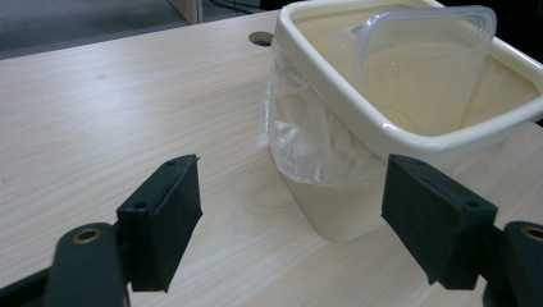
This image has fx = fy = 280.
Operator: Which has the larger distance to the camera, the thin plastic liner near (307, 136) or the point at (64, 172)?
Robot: the point at (64, 172)
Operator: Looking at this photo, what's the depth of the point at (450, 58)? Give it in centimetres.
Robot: approx. 21.7 centimetres
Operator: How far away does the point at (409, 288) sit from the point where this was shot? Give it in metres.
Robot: approx. 0.237 metres
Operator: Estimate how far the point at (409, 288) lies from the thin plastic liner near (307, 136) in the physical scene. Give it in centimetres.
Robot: approx. 16.1 centimetres
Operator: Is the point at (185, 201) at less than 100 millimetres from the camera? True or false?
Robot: true
